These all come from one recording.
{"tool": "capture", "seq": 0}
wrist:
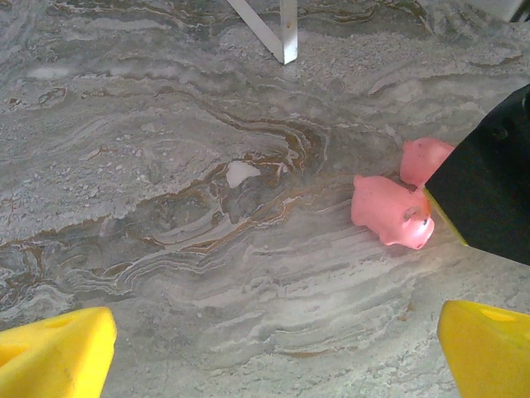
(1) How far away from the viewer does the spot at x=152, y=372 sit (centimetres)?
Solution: The depth is 17.0 cm.
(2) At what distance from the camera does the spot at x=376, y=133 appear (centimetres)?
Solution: About 21.9 cm from the camera.
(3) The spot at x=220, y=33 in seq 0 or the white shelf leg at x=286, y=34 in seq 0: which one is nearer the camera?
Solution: The white shelf leg at x=286, y=34 in seq 0 is closest.
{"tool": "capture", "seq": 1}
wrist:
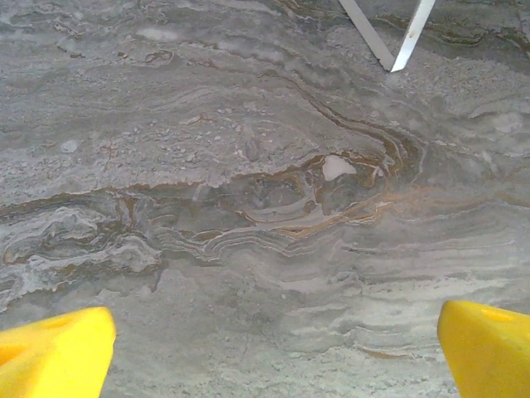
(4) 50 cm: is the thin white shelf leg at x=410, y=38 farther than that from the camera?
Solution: No
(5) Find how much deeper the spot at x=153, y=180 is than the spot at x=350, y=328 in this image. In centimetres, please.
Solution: Roughly 3.2 cm.
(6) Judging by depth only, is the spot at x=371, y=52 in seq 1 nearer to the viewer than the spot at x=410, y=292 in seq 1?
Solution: No
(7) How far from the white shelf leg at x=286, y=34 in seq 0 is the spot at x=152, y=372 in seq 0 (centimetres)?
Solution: Around 21.9 cm, point to point.
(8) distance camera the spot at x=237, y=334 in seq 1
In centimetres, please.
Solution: Looks like 17.4 cm.
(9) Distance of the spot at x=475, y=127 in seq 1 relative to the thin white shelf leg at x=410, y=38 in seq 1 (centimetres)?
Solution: I get 7.8 cm.
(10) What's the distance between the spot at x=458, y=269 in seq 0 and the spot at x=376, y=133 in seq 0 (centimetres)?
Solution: Roughly 9.8 cm in a straight line.
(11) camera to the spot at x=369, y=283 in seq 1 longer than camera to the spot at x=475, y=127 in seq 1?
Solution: No
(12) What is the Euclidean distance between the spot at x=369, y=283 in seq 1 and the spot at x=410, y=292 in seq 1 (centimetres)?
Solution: Around 2.4 cm.
